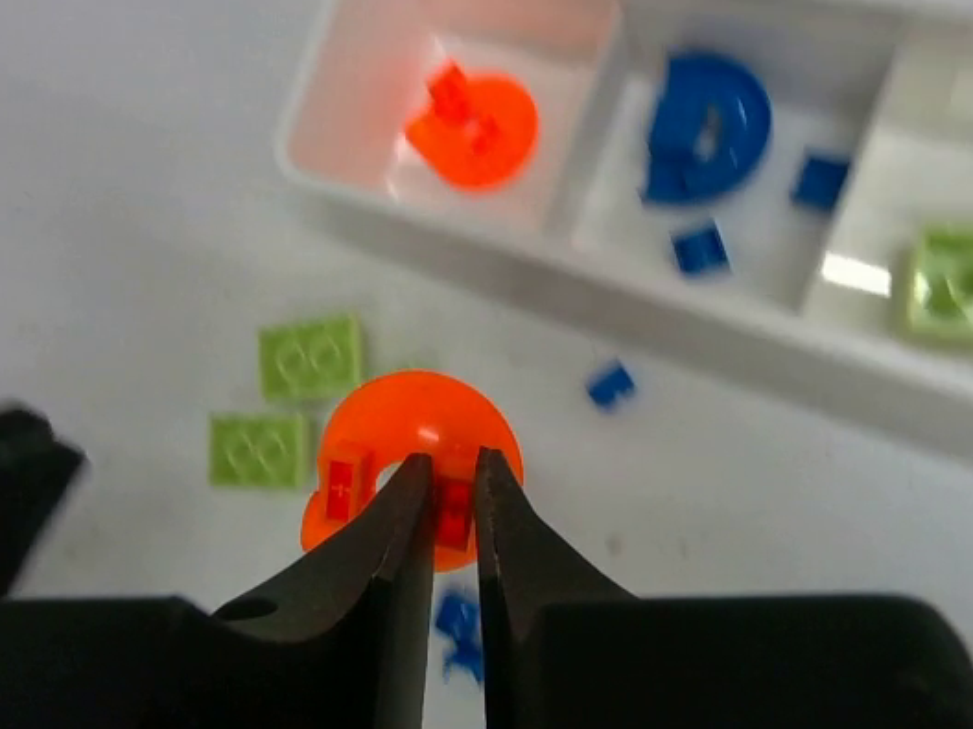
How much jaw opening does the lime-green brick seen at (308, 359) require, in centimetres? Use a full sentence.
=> The lime-green brick seen at (308, 359) is approximately 3.1 centimeters in width.
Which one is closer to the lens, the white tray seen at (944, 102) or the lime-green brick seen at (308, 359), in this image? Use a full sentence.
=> Of the white tray seen at (944, 102) and the lime-green brick seen at (308, 359), nearest the camera position is the white tray.
